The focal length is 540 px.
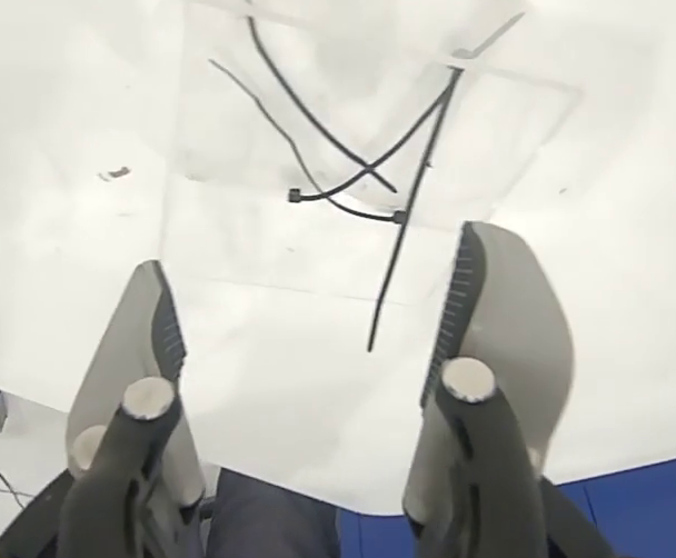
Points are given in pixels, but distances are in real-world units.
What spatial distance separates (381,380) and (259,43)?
0.732ft

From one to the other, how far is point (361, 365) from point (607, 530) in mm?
405

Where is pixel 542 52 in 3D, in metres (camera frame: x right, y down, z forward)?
(0.060, -0.066, 0.159)

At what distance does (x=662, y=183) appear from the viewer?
206mm

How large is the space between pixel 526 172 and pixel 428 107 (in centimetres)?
5.0

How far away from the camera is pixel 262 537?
82.5 centimetres

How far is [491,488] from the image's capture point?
7.3cm

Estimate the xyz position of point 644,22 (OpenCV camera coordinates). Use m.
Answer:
(0.086, -0.072, 0.153)

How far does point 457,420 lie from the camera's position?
0.268ft

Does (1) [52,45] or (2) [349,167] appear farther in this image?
(2) [349,167]

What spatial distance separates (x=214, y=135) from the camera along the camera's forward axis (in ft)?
0.565

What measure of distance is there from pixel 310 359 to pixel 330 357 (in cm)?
1.1

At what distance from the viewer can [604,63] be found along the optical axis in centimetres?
16.3

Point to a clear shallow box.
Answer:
(522, 127)

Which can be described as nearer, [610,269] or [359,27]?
[359,27]

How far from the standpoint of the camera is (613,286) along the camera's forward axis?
260 millimetres

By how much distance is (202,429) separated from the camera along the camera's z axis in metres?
0.372

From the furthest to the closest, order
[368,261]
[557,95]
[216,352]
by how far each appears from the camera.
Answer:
[216,352], [368,261], [557,95]
